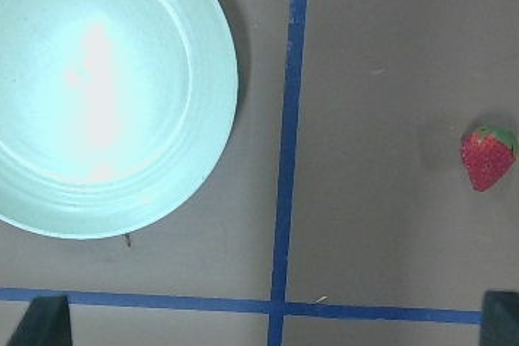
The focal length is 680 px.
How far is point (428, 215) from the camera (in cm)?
43.9
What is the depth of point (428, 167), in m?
0.43
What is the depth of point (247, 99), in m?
0.42
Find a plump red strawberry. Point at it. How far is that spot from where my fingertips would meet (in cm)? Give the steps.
Where the fingertips would meet: pixel (274, 308), depth ≈ 15.9 cm
Plump red strawberry: pixel (490, 149), depth ≈ 39.7 cm
Forward = object depth - fingertip depth = 39.7 - 15.9 = 23.8 cm
Right of the fingertips ≈ 14.3 cm
Down from the fingertips ≈ -3.5 cm
Total distance = √(forward² + right² + down²) = √(23.8² + 14.3² + (-3.5)²) = 28.0 cm
